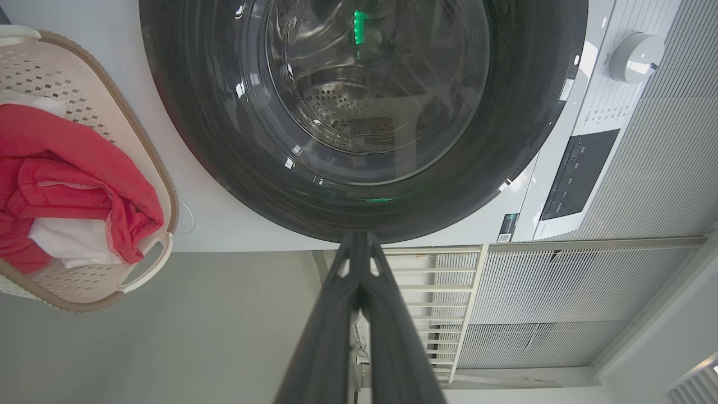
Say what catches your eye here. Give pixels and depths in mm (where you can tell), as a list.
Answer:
- white washing machine (247,233): 478 mm
- washing machine door (224,157)
- basket (147,151): 395 mm
- white dial (636,56)
- perforated drum (342,109)
- dark control panel (578,174): 380 mm

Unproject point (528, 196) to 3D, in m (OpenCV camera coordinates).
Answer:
(0.247, -0.027, 0.395)

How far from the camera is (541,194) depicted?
39.5cm

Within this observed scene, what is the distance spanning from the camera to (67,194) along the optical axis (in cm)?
30.9

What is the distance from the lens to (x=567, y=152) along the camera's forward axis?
14.37 inches

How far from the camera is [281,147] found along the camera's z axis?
41.9cm

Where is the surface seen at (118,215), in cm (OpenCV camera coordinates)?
(-30.0, 0.0, 32.9)

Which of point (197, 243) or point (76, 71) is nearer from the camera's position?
point (76, 71)

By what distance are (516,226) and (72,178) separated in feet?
1.95

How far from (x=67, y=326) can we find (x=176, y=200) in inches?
10.19

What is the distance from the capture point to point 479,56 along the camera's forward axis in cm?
32.3

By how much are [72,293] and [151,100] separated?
281 millimetres

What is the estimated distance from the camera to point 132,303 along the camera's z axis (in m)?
0.53

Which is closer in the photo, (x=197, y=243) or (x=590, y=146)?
(x=590, y=146)

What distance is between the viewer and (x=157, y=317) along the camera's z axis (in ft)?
1.94

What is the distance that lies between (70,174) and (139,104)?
0.449 feet

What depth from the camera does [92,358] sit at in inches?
17.42
